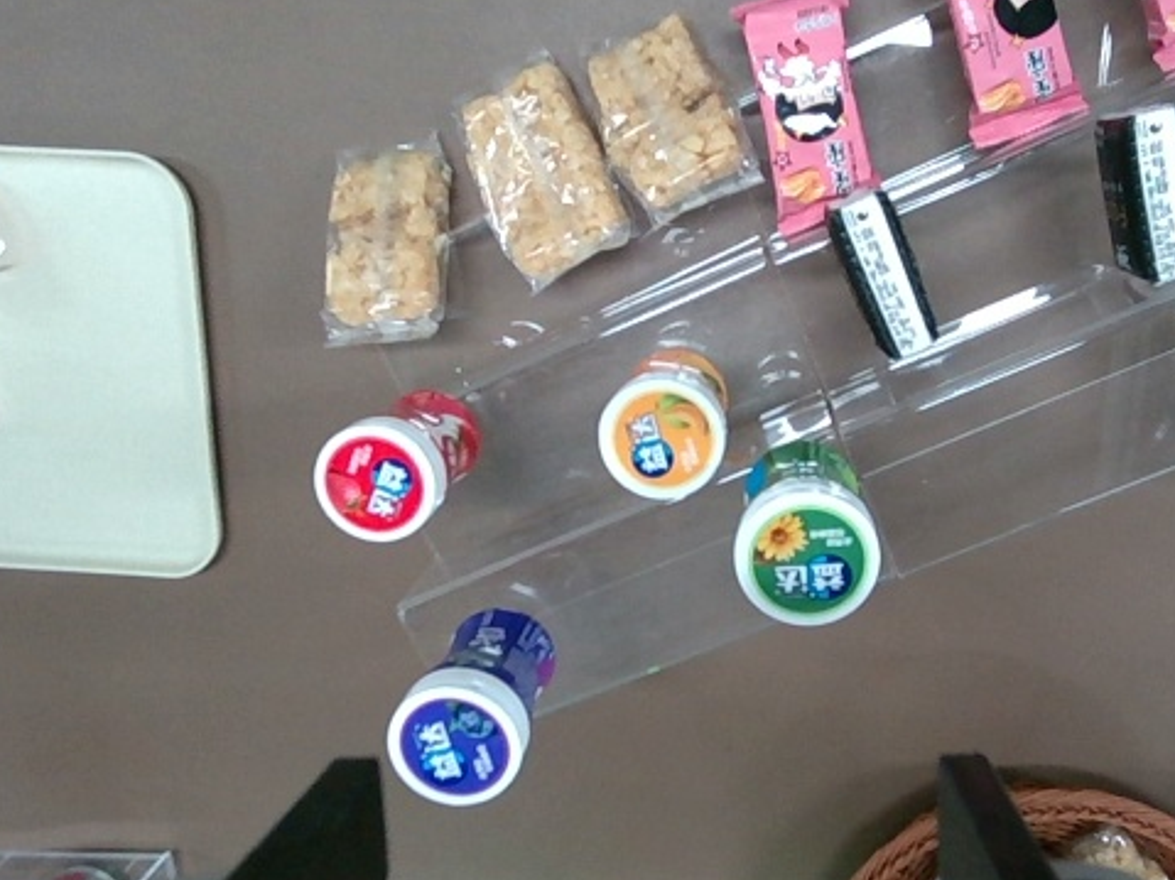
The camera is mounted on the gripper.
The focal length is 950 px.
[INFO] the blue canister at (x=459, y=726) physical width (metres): 0.049
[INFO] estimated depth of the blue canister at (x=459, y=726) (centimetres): 37.7
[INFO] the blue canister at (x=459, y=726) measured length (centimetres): 9.1
